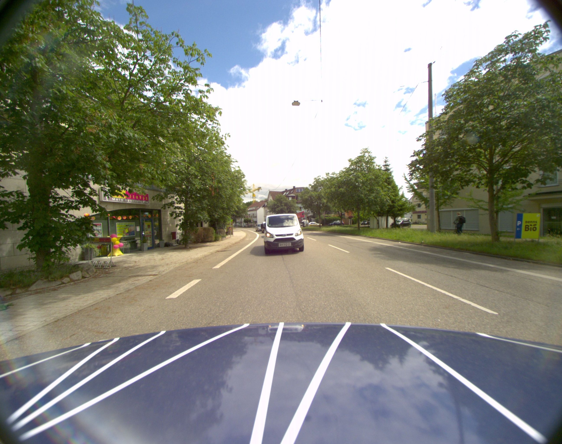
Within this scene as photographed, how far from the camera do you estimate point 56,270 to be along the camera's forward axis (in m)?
6.27

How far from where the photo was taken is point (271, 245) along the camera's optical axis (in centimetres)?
904

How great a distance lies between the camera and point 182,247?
15.8m

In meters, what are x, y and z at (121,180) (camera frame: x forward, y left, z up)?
(6.48, 5.27, 1.45)

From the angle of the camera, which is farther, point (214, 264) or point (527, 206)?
point (527, 206)

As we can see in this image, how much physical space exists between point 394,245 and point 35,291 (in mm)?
15472

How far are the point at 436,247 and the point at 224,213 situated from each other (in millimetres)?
18661

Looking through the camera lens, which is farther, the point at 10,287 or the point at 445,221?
the point at 445,221

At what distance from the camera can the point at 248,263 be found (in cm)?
832

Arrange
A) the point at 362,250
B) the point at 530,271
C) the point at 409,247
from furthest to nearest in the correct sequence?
the point at 409,247
the point at 362,250
the point at 530,271

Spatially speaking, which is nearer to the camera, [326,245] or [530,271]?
[530,271]

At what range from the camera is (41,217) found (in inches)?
204

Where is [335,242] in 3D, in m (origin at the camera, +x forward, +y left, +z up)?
(14.86, -4.06, -1.34)

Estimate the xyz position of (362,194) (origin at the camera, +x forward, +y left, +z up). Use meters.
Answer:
(19.48, -7.91, 2.91)

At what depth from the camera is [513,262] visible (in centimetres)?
702

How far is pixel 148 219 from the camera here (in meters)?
14.0

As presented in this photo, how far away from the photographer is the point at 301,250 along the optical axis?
33.4 ft

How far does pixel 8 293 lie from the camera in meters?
5.13

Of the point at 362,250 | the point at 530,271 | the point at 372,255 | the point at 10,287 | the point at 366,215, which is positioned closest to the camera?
the point at 10,287

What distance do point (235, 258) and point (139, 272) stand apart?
3.94 m

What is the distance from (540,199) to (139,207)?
87.0 ft

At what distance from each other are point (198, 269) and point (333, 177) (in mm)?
19005

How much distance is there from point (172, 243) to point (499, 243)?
67.1ft
